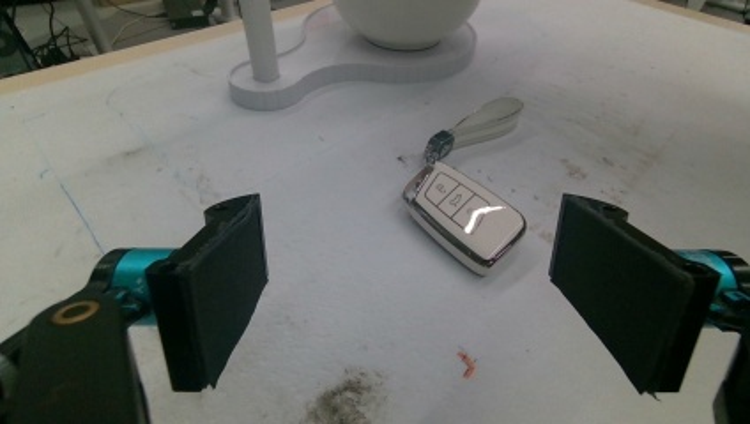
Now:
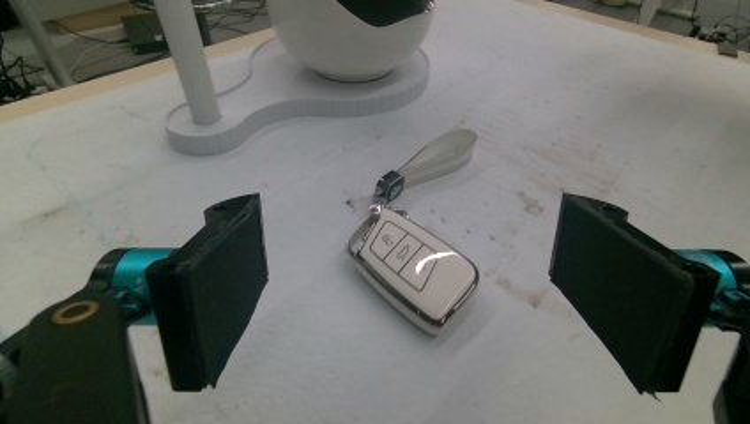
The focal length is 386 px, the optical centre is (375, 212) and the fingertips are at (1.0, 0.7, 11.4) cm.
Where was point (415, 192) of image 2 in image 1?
[463, 152]
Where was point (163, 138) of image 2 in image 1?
[226, 93]
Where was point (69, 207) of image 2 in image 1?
[146, 149]
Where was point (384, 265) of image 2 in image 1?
[438, 210]
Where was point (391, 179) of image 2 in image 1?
[443, 138]
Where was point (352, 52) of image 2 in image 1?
[406, 20]
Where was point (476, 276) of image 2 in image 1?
[524, 226]
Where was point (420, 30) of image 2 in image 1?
[468, 5]
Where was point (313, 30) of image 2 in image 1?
out of view
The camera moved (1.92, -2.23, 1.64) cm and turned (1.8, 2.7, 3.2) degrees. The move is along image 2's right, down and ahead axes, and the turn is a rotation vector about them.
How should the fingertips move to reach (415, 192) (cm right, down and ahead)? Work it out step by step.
In image 1: (463, 152)
Lens distortion: small
With the camera's turn undone = (463, 152) rotated by (-1.8, -2.7, -3.2) degrees = (441, 161)
Disparity in y = 161 − 192 = -31 px
Pixels from centre = 161 − 212 = -51 px
Depth = (focal length × move down − pixels from centre × move ahead) / disparity = (386 × (-2.23) − (-51) × 1.64) / (-31) = (-860.78 − (-83.64)) / (-31) = -777.14 / (-31) = 25.1 cm
Right of the camera = (x − centre x) × depth / focal length = (415 − 375) × 25.1 / 386 = 2.6 cm
Down from the camera = (y − centre y) × depth / focal length = (192 − 212) × 25.1 / 386 = -1.3 cm
From the fingertips = (right, down, depth) − fingertips = (2.6, -1.3, 25.1) − (1.0, 0.7, 11.4) = (1.6, -2.0, 13.7) cm
Would the fingertips close on that exact spot? no
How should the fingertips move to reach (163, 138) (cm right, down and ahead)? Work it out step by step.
In image 1: (226, 93)
Lens distortion: small
With the camera's turn undone = (226, 93) rotated by (-1.8, -2.7, -3.2) degrees = (200, 113)
Disparity in x = 200 − 163 = 37 px
Pixels from centre = 200 − 375 = -175 px
Depth = (focal length × move right − pixels from centre × move ahead) / disparity = (386 × 1.92 − (-175) × 1.64) / 37 = (741.12 − (-287)) / 37 = 1028.12 / 37 = 27.8 cm
Right of the camera = (x − centre x) × depth / focal length = (163 − 375) × 27.8 / 386 = -15.3 cm
Down from the camera = (y − centre y) × depth / focal length = (138 − 212) × 27.8 / 386 = -5.3 cm
From the fingertips = (right, down, depth) − fingertips = (-15.3, -5.3, 27.8) − (1.0, 0.7, 11.4) = (-16.3, -6.0, 16.4) cm
Would the fingertips close on that exact spot? no
